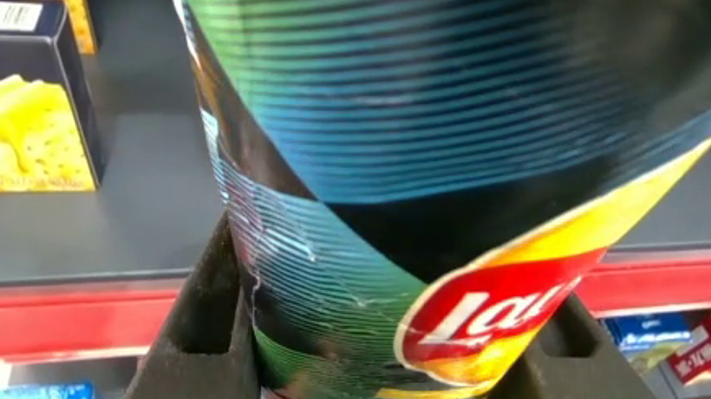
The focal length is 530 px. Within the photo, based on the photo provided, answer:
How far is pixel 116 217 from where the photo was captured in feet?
0.954

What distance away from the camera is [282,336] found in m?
0.074

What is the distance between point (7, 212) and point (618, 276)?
365 mm

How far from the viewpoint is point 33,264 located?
0.864 feet

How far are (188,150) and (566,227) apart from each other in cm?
30.8

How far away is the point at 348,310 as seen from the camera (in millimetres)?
63

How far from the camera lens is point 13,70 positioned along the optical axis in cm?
23.2

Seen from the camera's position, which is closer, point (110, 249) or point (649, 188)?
point (649, 188)

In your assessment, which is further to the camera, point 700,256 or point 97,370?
point 97,370

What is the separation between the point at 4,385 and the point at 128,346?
1.132 ft

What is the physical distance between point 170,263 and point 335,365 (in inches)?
8.90

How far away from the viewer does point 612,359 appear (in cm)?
8.3

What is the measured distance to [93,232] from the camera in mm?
282

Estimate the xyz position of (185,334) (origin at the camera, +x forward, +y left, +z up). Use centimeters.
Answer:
(8.2, 2.7, -2.2)

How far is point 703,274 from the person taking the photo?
35.8cm

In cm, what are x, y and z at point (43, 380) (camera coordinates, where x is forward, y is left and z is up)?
(53.2, 32.9, -19.1)

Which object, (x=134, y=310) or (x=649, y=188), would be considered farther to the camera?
(x=134, y=310)

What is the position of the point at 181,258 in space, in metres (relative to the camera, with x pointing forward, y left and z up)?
(0.281, 0.094, -0.032)

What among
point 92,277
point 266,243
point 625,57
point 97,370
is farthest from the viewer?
point 97,370

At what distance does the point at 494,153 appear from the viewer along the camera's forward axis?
4.5cm

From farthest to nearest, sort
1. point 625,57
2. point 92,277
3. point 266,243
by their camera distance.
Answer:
1. point 92,277
2. point 266,243
3. point 625,57

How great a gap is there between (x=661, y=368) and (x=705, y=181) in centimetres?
48.5

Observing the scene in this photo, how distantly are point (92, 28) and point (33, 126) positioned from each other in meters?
0.136
